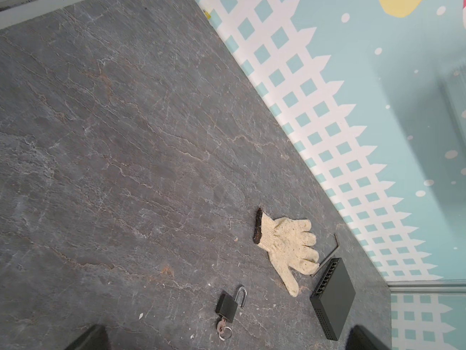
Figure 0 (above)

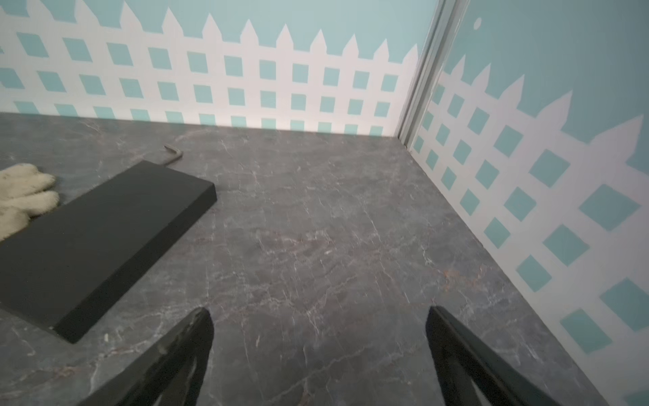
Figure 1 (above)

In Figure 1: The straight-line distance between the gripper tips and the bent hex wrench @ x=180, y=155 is 33 centimetres.
